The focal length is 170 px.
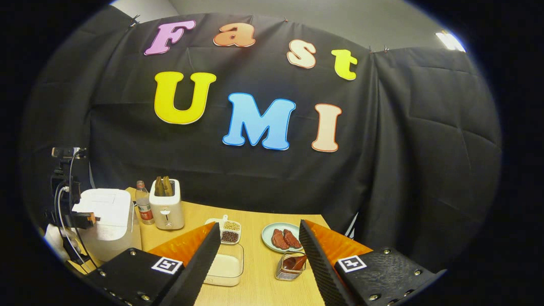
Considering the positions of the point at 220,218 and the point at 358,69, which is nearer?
the point at 220,218

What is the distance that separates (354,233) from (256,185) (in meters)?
0.767

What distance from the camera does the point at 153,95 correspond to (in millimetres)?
623

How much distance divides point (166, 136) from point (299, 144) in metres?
0.693

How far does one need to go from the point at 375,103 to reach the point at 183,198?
1.337m

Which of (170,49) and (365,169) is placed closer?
(170,49)

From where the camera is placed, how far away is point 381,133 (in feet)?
2.712

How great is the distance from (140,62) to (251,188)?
1.057 m

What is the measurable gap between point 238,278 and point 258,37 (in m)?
1.206

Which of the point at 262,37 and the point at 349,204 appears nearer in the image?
the point at 262,37

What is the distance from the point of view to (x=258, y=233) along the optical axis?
609mm

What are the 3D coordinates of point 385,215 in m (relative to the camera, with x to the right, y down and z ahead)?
(0.641, 0.381, 0.688)

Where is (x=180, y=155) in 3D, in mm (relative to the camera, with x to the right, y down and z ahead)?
(-455, 14, 726)

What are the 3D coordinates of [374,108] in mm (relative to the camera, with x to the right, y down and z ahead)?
(671, -328, 882)

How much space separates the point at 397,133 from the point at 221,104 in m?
0.984

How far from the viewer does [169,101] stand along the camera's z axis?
0.653 m

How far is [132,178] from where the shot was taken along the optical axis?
66.4 centimetres

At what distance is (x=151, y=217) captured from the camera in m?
0.458

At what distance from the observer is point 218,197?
818 mm

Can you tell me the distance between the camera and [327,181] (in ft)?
3.043

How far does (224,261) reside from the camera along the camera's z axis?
40.9 cm
